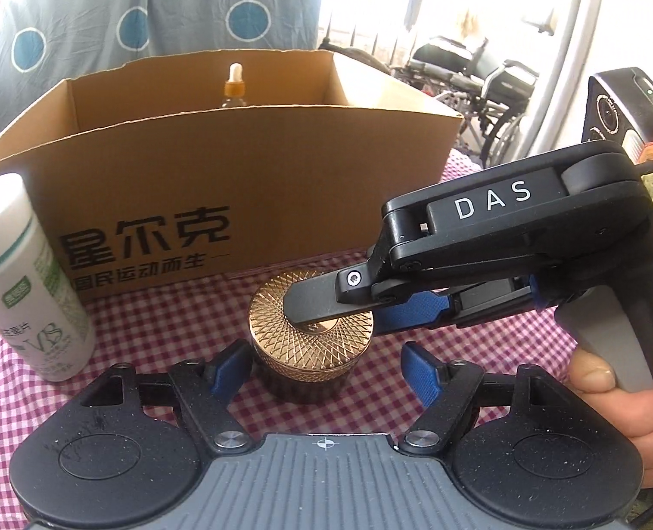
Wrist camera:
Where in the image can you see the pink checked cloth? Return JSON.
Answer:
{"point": [154, 327]}
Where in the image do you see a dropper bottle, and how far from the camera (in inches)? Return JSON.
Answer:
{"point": [234, 88], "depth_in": 10.4}
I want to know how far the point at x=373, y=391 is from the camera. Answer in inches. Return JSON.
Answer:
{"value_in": 6.3}
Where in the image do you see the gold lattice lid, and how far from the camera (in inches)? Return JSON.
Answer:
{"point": [311, 327], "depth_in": 5.1}
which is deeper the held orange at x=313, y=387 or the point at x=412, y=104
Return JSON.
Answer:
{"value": null}
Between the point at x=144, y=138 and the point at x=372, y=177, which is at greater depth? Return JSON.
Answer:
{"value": "point at x=372, y=177"}
